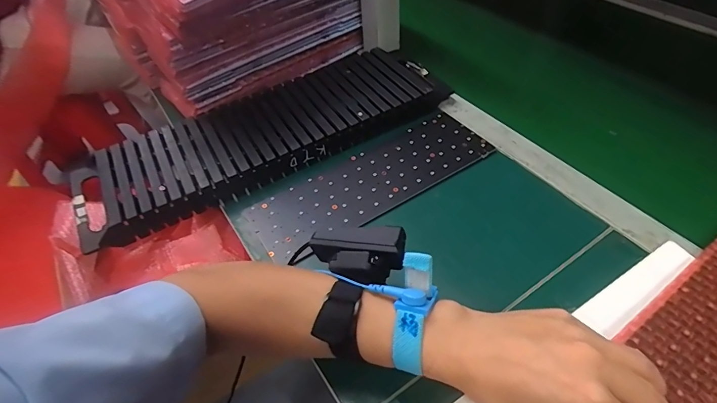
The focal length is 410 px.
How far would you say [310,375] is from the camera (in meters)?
1.052

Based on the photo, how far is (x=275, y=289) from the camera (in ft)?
0.977

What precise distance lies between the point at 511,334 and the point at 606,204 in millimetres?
232

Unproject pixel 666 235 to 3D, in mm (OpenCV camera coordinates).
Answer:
(288, 32, 380)

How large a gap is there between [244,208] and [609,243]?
367mm

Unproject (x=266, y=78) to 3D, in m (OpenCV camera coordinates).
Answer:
(-0.134, -0.180, 0.591)

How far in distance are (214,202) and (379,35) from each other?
0.339 metres

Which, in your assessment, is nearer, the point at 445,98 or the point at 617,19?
the point at 445,98

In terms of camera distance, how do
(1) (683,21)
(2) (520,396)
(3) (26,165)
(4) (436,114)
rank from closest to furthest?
(2) (520,396) < (4) (436,114) < (1) (683,21) < (3) (26,165)

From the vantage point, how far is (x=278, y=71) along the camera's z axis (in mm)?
594

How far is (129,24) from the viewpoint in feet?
1.831

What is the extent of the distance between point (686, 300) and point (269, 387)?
0.953 m

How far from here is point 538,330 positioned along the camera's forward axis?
253mm

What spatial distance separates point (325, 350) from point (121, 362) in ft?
0.445

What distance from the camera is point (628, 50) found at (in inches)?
30.15

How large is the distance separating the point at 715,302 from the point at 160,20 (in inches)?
23.69

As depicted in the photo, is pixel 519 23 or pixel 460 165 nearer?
pixel 460 165

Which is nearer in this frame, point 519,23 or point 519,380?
point 519,380

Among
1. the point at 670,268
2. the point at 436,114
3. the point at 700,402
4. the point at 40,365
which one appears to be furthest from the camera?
the point at 436,114

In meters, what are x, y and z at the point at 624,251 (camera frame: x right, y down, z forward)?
(0.244, 0.046, 0.373)

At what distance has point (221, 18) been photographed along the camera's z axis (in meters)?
0.479

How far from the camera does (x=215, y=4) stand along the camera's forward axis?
17.95 inches

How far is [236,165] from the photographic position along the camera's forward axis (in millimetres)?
477
